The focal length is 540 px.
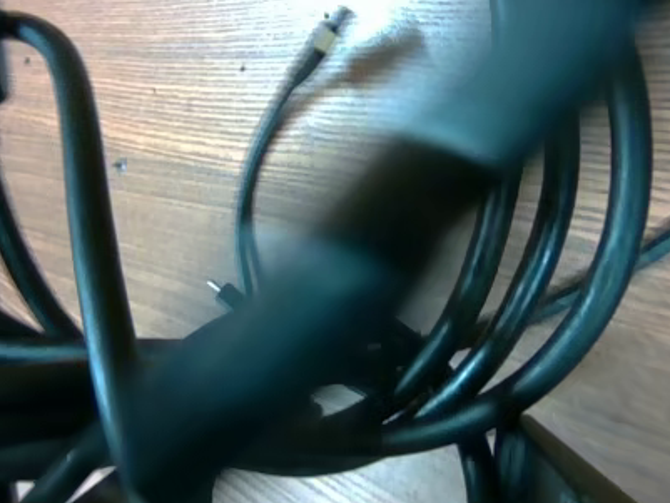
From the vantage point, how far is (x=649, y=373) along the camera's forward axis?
0.513 feet

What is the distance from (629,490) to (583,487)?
12.7 cm

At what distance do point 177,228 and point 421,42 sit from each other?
0.165 m

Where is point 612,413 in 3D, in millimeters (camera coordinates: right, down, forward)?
(87, 51, 166)

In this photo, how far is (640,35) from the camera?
0.143 metres

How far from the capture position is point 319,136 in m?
0.219

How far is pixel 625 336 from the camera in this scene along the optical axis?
0.522 feet

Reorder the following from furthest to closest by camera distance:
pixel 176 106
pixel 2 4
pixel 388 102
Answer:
1. pixel 2 4
2. pixel 176 106
3. pixel 388 102

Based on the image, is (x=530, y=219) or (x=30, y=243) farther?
(x=30, y=243)

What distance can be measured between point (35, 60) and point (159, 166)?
0.463 feet

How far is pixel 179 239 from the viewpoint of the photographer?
0.291m

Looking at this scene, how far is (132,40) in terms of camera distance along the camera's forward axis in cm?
28.6

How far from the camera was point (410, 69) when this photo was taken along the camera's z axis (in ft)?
0.620

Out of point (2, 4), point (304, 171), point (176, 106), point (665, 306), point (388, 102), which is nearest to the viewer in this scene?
point (665, 306)

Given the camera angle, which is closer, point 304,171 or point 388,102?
point 388,102

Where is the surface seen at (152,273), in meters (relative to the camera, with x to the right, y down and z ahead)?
(-0.102, 0.012, 0.312)

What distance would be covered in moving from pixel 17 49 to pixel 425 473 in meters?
0.366

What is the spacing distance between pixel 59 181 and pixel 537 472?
36.4 cm

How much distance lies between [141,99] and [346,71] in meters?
0.138

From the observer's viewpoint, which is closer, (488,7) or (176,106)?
(488,7)

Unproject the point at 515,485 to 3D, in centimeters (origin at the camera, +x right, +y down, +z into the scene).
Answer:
(2.9, 3.7, 8.5)

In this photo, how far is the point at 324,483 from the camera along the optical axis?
0.830 ft

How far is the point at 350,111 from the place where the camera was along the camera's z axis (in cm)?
20.8
